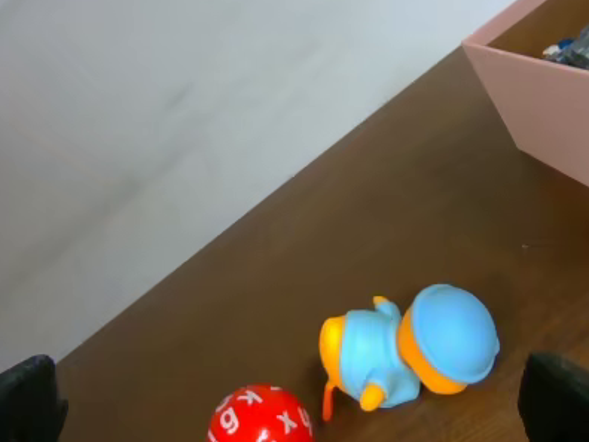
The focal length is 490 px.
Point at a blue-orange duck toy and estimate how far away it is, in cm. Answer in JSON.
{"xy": [388, 350], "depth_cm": 27.7}
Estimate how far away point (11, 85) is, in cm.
54.3
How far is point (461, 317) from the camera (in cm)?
25.3
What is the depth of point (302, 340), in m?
0.389
